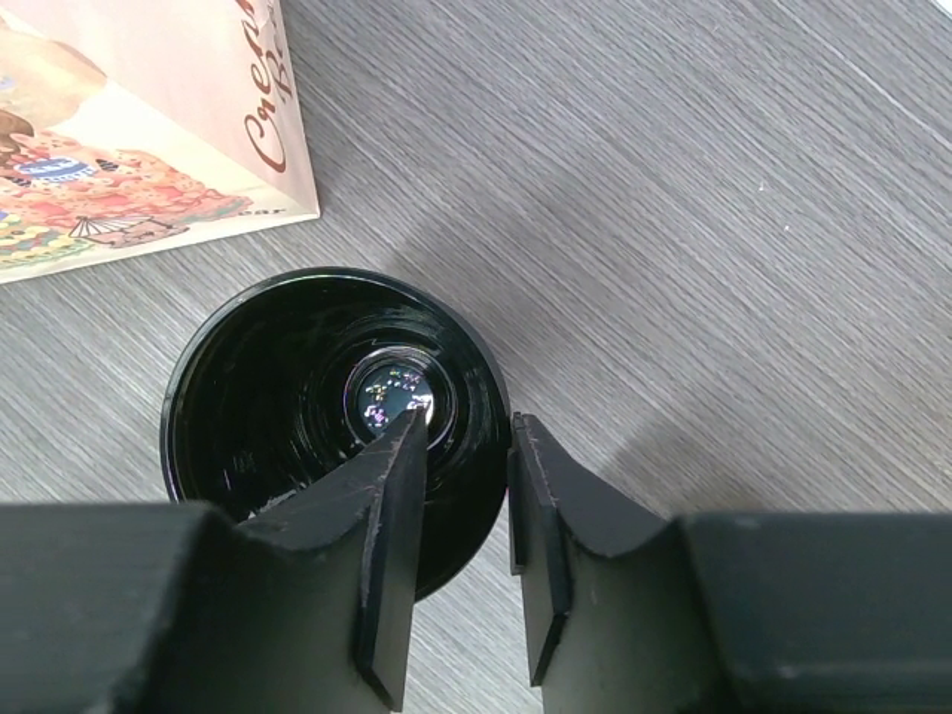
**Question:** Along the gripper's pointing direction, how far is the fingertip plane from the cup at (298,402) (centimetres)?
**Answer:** 3.0cm

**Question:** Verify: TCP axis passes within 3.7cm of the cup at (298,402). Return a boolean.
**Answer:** false

